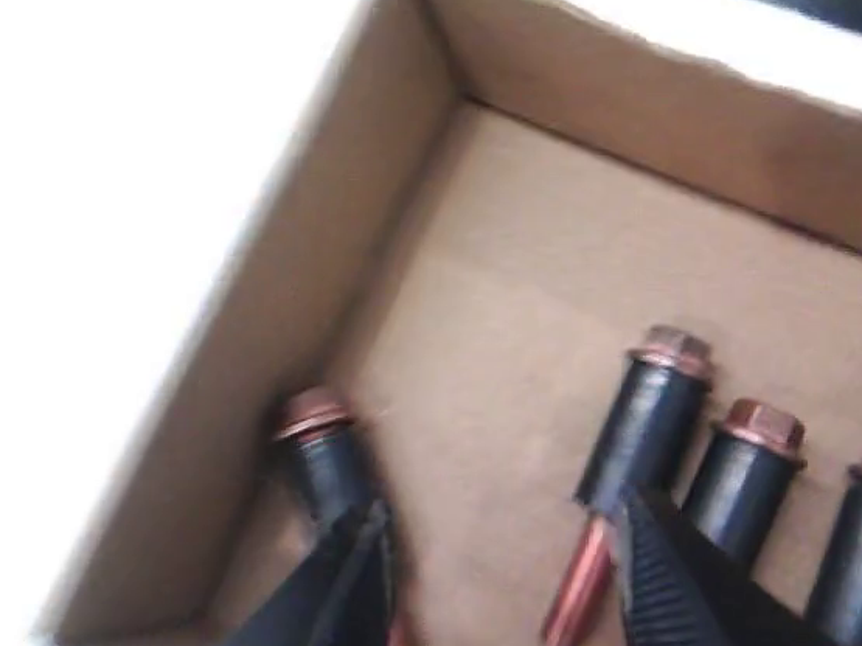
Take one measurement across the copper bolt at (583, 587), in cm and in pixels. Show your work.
Physical size: about 1.1 cm
Edges: (564, 579), (604, 596)
Size in pixels = sqrt((604 - 564)^2 + (596 - 579)^2) = 43 px
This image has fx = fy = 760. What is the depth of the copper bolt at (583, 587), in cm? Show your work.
Distance from the camera = focal length * physical size / size in pixels = 760 * 1.1 / 43 = 19.4 cm
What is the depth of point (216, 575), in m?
0.213
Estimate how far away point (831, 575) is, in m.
0.185
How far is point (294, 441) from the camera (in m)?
0.203
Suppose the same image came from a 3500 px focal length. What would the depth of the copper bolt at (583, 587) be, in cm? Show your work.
Distance from the camera = focal length * physical size / size in pixels = 3500 * 1.1 / 43 = 89.5 cm
